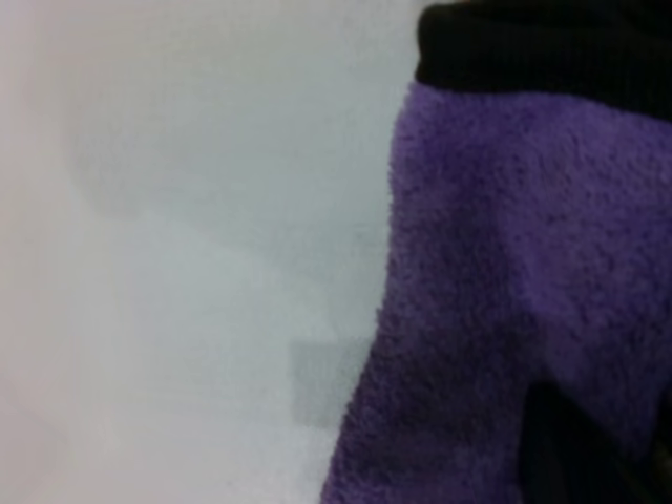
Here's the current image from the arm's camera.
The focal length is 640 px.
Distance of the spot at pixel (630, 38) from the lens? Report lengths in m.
0.116

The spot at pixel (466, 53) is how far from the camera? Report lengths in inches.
4.8

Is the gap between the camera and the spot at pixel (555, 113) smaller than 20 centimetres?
Yes.

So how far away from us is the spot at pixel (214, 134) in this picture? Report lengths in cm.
13.6

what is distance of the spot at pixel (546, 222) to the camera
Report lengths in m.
0.124

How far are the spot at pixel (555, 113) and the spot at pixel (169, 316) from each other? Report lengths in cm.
9.6

